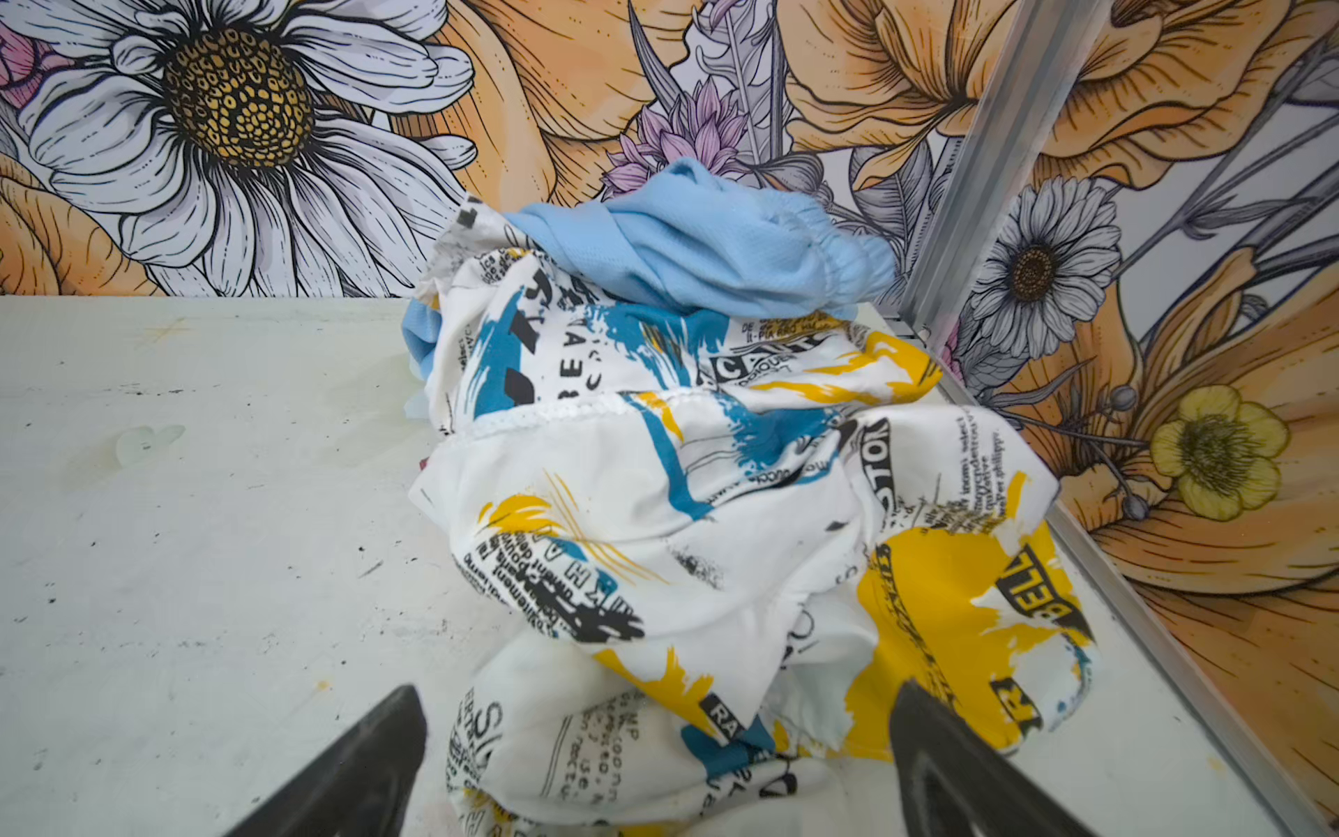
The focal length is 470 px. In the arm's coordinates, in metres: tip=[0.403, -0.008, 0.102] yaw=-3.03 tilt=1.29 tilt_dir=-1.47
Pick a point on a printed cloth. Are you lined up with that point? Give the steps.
Printed cloth: at (760, 538)
Spot straight below the gripper: (646, 786)
Offset right in the image ≈ 0.031 m
Offset up in the image ≈ 0.046 m
Image right, in the arm's axes = (cos(yaw), sin(yaw)) = (cos(-3.03), sin(-3.03)) = (-0.994, -0.111)
Image up, in the arm's axes = (-sin(yaw), cos(yaw)) = (0.111, -0.994)
Move = offset right × image right + offset up × image up = 0.031 × (-0.994, -0.111) + 0.046 × (0.111, -0.994) = (-0.026, -0.049) m
New position = tip + move = (0.403, -0.008) + (-0.026, -0.049) = (0.377, -0.057) m
Distance to move = √((-0.026)² + (-0.049)²) = 0.055 m
Lined up (within 0.02 m)? 0.055 ≥ 0.02, so no
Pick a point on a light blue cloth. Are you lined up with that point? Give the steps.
Light blue cloth: at (699, 242)
Spot straight below the gripper: (646, 786)
Offset right in the image ≈ 0.017 m
Offset up in the image ≈ 0.135 m
Image right, in the arm's axes = (cos(yaw), sin(yaw)) = (cos(-3.03), sin(-3.03)) = (-0.994, -0.111)
Image up, in the arm's axes = (-sin(yaw), cos(yaw)) = (0.111, -0.994)
Move = offset right × image right + offset up × image up = 0.017 × (-0.994, -0.111) + 0.135 × (0.111, -0.994) = (-0.002, -0.136) m
New position = tip + move = (0.403, -0.008) + (-0.002, -0.136) = (0.401, -0.144) m
Distance to move = √((-0.002)² + (-0.136)²) = 0.136 m
Lined up (within 0.02 m)? 0.136 ≥ 0.02, so no
